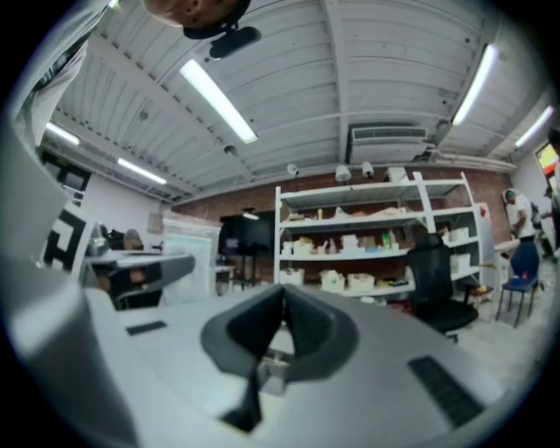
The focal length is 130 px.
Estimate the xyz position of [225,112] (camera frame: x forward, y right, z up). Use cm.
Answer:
(109.5, -61.8, 114.7)

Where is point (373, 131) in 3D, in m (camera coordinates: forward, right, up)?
(1.400, 1.237, 1.226)

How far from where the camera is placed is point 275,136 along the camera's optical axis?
1.907 metres

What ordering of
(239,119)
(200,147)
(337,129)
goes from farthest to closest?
(200,147), (337,129), (239,119)

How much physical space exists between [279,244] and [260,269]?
0.950 m

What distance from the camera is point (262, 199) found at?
2.643 meters

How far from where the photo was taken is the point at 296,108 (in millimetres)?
1410

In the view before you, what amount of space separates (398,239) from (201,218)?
4250mm

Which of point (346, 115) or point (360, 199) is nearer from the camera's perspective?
point (346, 115)

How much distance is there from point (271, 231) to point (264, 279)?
959 mm

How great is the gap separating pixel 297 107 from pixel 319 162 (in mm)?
1292

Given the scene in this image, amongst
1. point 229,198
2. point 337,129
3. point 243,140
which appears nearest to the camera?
point 243,140

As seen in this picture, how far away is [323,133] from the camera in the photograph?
5.971 ft

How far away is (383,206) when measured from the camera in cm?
180.0

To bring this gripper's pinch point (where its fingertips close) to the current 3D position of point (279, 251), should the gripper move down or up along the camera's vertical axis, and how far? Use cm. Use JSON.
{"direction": "down", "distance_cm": 33.9}

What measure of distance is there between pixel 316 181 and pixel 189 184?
341.2cm

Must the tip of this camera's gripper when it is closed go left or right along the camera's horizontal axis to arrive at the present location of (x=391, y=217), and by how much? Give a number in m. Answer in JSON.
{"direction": "right", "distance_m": 1.233}

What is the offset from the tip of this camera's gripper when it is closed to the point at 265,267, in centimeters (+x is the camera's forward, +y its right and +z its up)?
(215.7, -31.5, -78.9)

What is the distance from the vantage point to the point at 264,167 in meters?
2.727

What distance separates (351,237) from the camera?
1.370 meters

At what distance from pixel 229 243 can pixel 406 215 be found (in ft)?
8.355

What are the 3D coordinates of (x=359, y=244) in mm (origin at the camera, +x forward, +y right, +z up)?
(1522, 961, -308)

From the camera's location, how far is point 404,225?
160.7 centimetres

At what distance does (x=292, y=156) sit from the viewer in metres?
2.380

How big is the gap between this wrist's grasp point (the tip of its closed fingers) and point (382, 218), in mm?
1635

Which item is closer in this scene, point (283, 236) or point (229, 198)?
point (283, 236)

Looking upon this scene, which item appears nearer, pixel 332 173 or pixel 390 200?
pixel 390 200
